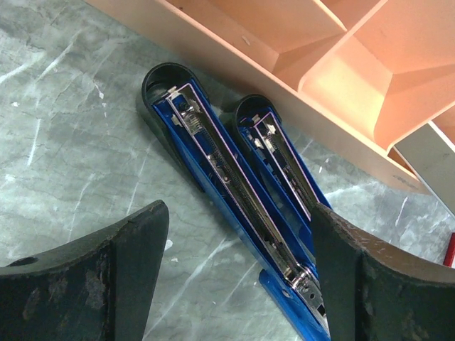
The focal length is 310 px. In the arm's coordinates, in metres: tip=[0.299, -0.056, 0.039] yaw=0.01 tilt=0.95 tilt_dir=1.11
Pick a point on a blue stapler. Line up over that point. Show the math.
Blue stapler: pixel (242, 161)
Spot straight below the gripper: (223, 203)
Offset right in the image ≈ 0.009 m
Offset up in the image ≈ 0.022 m
Image right, in the arm's axes = (cos(yaw), sin(yaw)) = (cos(0.01), sin(0.01)) = (1.000, 0.010)
Image up, in the arm's axes = (-sin(yaw), cos(yaw)) = (-0.010, 1.000)
Move = offset right * image right + offset up * image up = 0.009 * (1.000, 0.010) + 0.022 * (-0.010, 1.000) = (0.009, 0.022) m
Goal = tip + move = (0.299, -0.056) + (0.009, 0.022) = (0.308, -0.034) m
Length of the move = sqrt(0.009^2 + 0.022^2) = 0.024 m
Lined up to begin with (within 0.02 m)? 0.024 >= 0.02, so no
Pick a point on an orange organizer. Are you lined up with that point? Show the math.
Orange organizer: pixel (367, 67)
Spot straight below the gripper: (223, 203)
Offset right in the image ≈ 0.096 m
Offset up in the image ≈ 0.081 m
Image right, in the arm's axes = (cos(yaw), sin(yaw)) = (cos(0.01), sin(0.01)) = (1.000, 0.010)
Image up, in the arm's axes = (-sin(yaw), cos(yaw)) = (-0.010, 1.000)
Move = offset right * image right + offset up * image up = 0.096 * (1.000, 0.010) + 0.081 * (-0.010, 1.000) = (0.095, 0.082) m
Goal = tip + move = (0.299, -0.056) + (0.095, 0.082) = (0.394, 0.026) m
Length of the move = sqrt(0.095^2 + 0.082^2) = 0.125 m
Lined up (within 0.02 m)? 0.125 >= 0.02, so no
